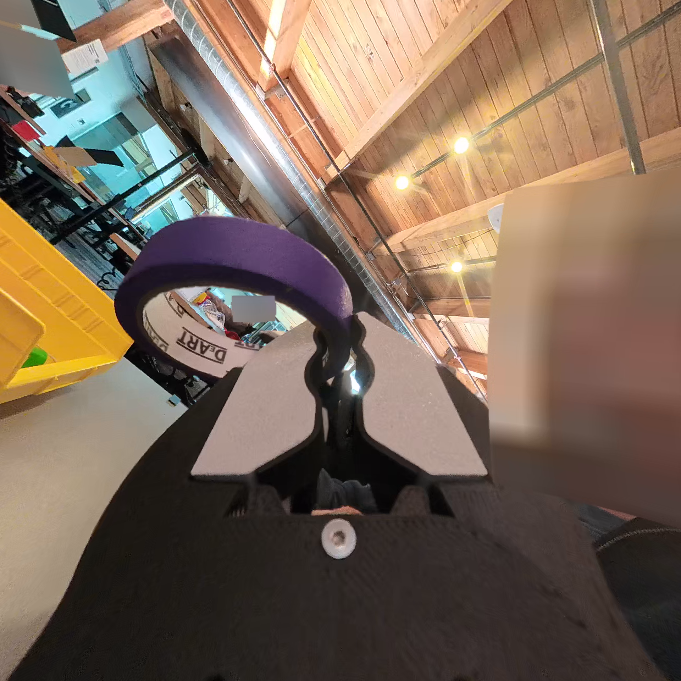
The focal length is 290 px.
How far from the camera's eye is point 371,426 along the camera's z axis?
0.073m

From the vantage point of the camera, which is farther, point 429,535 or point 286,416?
point 286,416

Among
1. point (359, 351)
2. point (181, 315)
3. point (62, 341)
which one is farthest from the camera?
point (62, 341)

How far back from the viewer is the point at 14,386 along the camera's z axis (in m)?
0.224

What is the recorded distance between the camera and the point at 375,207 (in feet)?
13.482

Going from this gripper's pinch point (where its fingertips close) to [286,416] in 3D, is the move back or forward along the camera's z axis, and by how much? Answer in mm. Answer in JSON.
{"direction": "back", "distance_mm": 66}

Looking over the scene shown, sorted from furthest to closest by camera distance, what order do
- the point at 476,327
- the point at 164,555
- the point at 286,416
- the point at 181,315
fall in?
the point at 476,327 > the point at 181,315 > the point at 286,416 > the point at 164,555

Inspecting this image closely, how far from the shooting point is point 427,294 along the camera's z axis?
4683 mm

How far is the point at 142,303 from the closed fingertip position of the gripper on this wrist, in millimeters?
83

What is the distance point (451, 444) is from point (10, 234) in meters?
0.560

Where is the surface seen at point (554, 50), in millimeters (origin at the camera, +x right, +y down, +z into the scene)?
(1353, -1836, 1809)

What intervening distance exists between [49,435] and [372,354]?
0.360 m

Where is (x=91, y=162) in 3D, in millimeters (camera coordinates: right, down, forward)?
(-2384, -1702, 2734)

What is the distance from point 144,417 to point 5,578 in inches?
11.62

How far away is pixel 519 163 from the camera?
7.906ft

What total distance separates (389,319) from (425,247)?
3.930 feet

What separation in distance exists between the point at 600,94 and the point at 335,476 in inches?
110.36

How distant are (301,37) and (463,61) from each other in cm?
195.6

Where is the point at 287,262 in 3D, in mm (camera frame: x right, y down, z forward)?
(-18, -27, 99)

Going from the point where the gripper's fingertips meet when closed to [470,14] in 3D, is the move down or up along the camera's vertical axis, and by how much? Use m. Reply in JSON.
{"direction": "up", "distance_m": 1.887}

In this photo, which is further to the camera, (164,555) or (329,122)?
(329,122)

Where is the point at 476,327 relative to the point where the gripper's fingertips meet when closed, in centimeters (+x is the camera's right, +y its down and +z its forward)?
(204.4, -19.0, 416.2)

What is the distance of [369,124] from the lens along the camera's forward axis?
272.7cm

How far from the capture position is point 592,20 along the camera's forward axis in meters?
1.627

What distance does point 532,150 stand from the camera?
2.275m

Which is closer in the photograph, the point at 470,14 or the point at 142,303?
the point at 142,303

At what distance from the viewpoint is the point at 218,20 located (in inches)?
132.87
